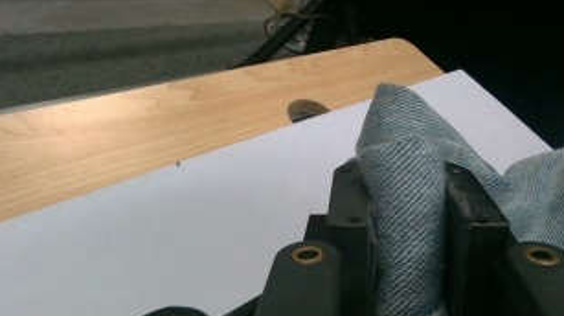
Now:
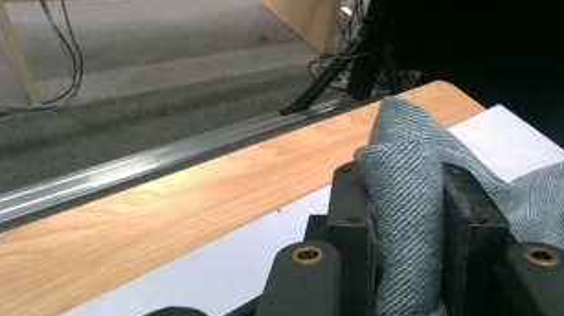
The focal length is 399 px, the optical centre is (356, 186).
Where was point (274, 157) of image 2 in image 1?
[189, 100]
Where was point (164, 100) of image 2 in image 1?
[93, 43]
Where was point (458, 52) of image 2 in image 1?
[423, 22]
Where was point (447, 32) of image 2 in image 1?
out of view
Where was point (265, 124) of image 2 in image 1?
hidden
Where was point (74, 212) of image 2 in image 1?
out of view
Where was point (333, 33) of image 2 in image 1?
out of view
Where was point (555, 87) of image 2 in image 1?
[518, 66]
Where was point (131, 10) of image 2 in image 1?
out of view
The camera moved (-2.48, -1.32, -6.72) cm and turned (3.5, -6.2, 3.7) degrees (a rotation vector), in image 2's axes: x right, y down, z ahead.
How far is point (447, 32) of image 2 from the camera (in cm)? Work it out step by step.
Same point in image 1: out of view, so can't triangulate
Depth by eye: about 132.2 cm
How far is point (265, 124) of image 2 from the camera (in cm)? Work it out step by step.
Same point in image 1: hidden, so can't triangulate
Depth by eye: about 143.0 cm
